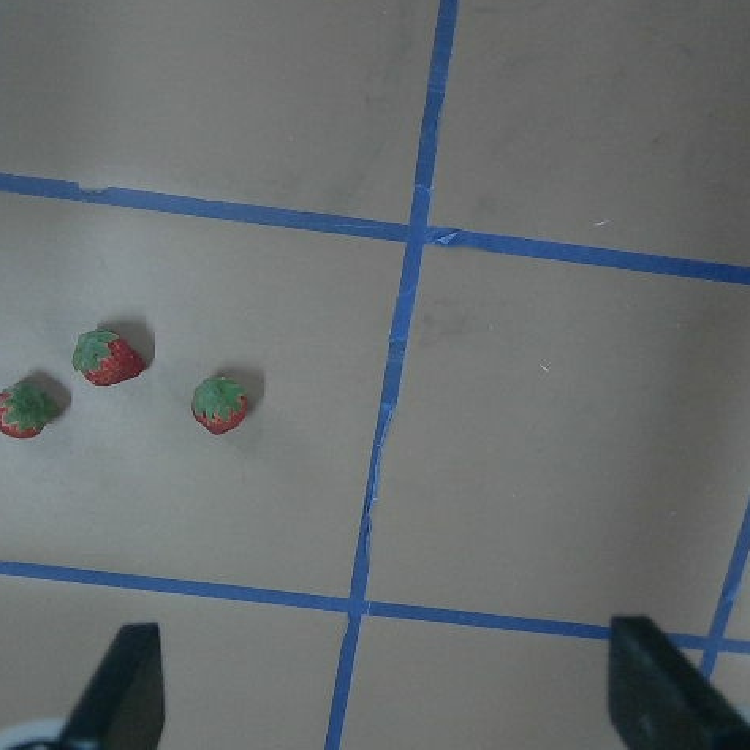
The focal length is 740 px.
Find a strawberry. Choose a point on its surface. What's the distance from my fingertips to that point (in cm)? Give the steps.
Where the fingertips would meet: at (381, 637), depth ≈ 16.0 cm
Strawberry: at (106, 361), depth ≈ 39.8 cm
Forward = object depth − fingertip depth = 39.8 − 16.0 = 23.8 cm
Right of the fingertips ≈ -13.1 cm
Down from the fingertips ≈ -6.4 cm
Distance = √(forward² + right² + down²) = √(23.8² + (-13.1)² + (-6.4)²) = 27.9 cm
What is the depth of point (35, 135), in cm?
39.7
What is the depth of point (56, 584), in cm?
46.5
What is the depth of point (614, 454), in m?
0.444
